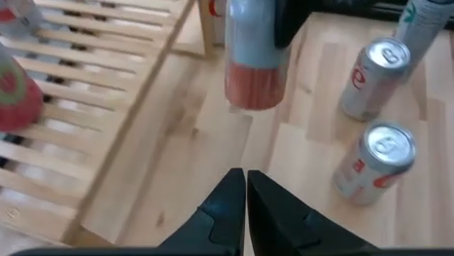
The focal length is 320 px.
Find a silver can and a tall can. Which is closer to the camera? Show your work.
Silver can: pixel (379, 159), depth ≈ 33.4 cm
Tall can: pixel (433, 3), depth ≈ 40.7 cm
Compare the depths: 33.4 < 40.7
Answer: silver can
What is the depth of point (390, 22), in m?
0.604
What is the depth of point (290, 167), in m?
0.464
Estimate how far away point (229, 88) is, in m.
0.330
